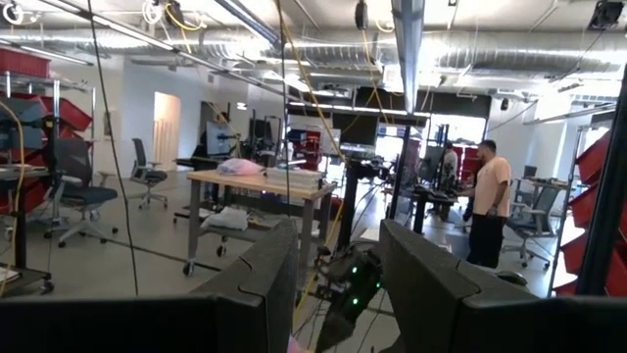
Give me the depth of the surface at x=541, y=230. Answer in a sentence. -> Measured from the camera, the surface at x=541, y=230 is 366 cm away.
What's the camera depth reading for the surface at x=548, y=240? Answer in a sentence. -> The surface at x=548, y=240 appears at a camera distance of 381 cm.
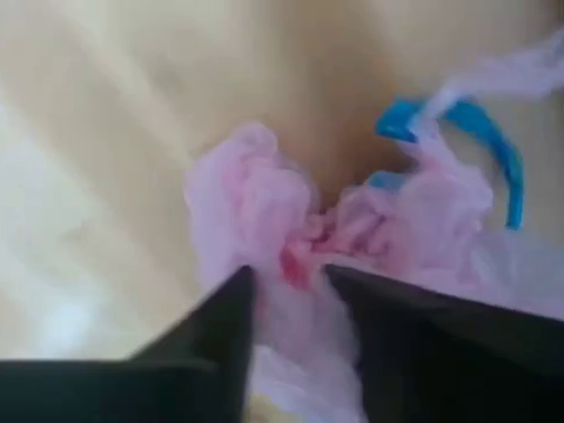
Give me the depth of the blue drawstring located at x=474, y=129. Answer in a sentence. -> Measured from the camera, the blue drawstring located at x=474, y=129 is 16 cm away.
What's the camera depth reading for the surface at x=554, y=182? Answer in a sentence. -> The surface at x=554, y=182 appears at a camera distance of 17 cm.
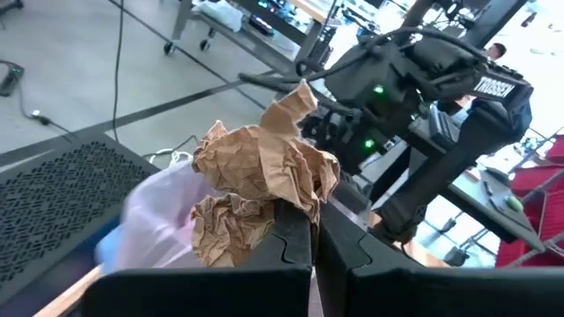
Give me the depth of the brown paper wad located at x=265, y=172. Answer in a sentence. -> Measured from the camera, the brown paper wad located at x=265, y=172 is 10 cm away.
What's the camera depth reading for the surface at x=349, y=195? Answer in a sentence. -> The surface at x=349, y=195 appears at a camera distance of 31 cm.
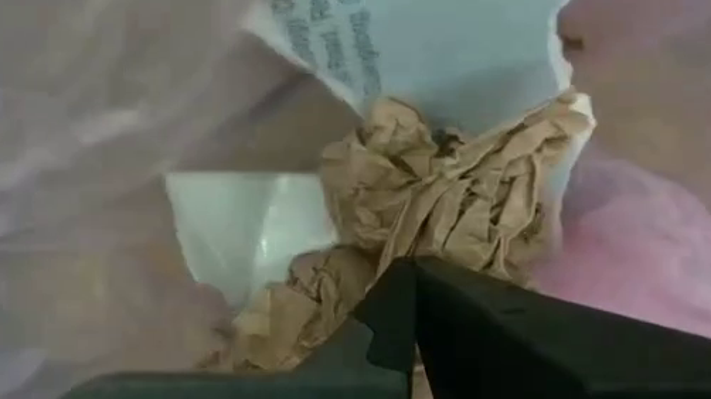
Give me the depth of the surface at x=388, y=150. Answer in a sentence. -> Measured from the camera, the surface at x=388, y=150 is 15 cm away.
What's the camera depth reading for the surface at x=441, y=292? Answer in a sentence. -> The surface at x=441, y=292 appears at a camera distance of 9 cm.
